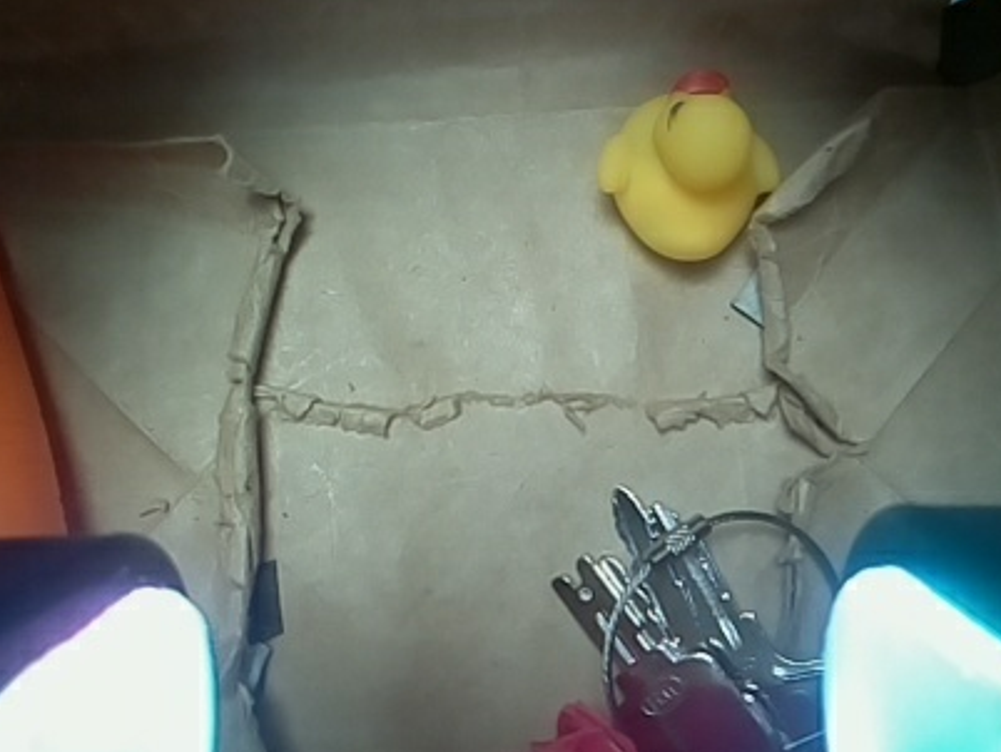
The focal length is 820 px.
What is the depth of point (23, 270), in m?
0.17
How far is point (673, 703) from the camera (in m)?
0.15
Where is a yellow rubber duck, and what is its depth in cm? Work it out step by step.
Pixel: (686, 173)
Edges: (644, 106), (735, 234)
Size in pixels = sqrt((735 - 644)**2 + (234 - 106)**2) = 157 px
Actual size ~ 3.2 cm
Distance from the camera = focal length * actual size / size in pixels = 820 * 3.2 / 157 = 16.7 cm
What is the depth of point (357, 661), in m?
0.16
